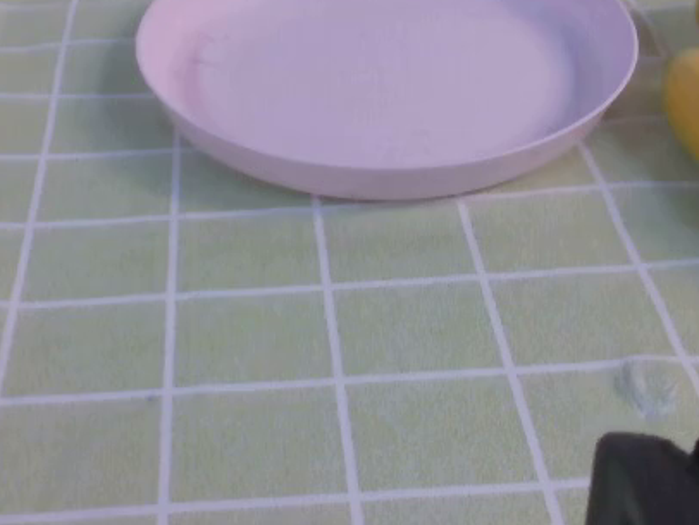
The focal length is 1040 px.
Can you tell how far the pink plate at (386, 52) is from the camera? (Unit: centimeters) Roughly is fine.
42 centimeters
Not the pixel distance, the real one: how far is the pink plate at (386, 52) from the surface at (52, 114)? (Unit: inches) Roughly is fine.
5 inches
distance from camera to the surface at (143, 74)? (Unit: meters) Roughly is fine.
0.38 meters
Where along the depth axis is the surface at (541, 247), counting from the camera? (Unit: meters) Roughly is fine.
0.33 meters
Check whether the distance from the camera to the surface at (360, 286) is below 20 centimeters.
no
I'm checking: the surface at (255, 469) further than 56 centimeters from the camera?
no
